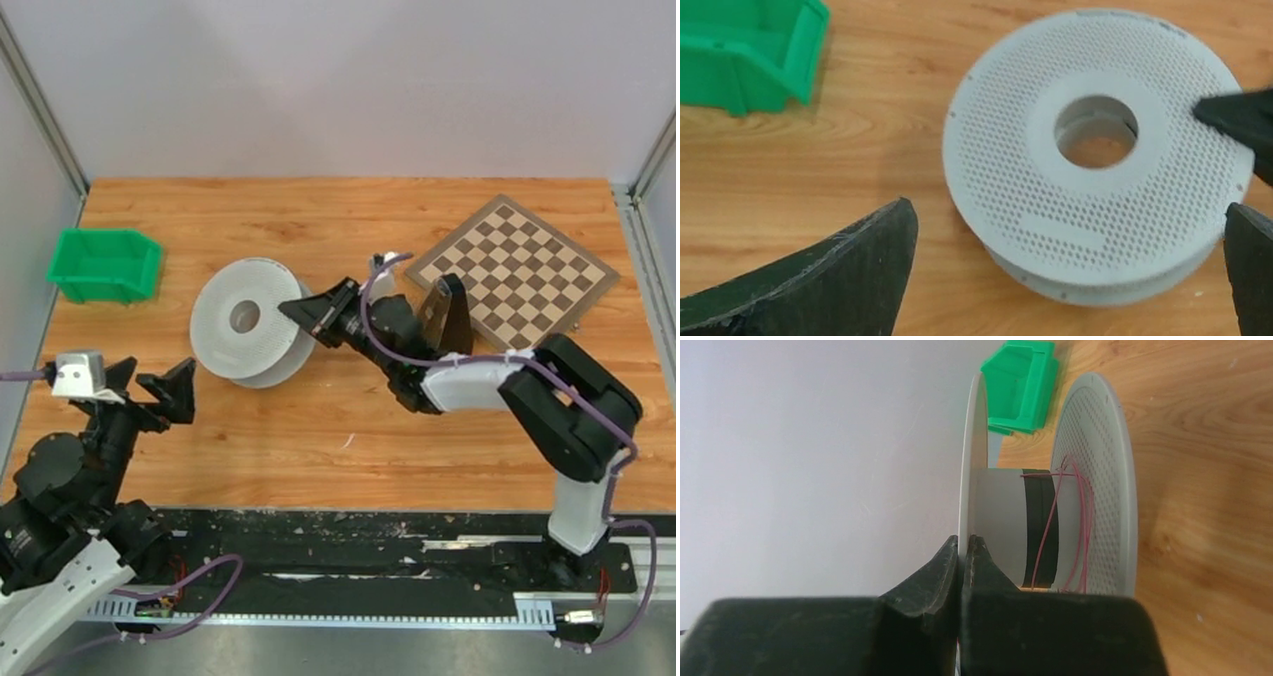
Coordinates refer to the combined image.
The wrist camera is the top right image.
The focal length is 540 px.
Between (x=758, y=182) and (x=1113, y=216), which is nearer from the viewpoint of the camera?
(x=1113, y=216)

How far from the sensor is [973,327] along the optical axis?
1.305ft

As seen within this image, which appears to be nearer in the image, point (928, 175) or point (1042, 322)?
point (1042, 322)

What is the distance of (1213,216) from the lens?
28.9cm

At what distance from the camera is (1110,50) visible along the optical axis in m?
0.353

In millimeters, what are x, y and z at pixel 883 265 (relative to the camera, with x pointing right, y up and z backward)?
(-20, -22, -129)

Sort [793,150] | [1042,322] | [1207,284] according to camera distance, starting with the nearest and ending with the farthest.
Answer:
[1042,322] → [1207,284] → [793,150]

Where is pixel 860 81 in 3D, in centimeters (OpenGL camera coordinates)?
(-10.7, 8.3, -53.2)

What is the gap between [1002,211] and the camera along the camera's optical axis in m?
0.319

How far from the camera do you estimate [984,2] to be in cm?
63.4

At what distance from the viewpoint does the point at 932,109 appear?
20.51 inches

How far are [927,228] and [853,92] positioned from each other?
16.0 cm

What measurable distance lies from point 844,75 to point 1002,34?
179 mm

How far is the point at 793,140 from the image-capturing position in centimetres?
48.0

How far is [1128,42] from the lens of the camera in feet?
1.158

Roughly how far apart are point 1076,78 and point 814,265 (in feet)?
0.897

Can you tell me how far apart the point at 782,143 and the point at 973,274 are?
0.639 feet
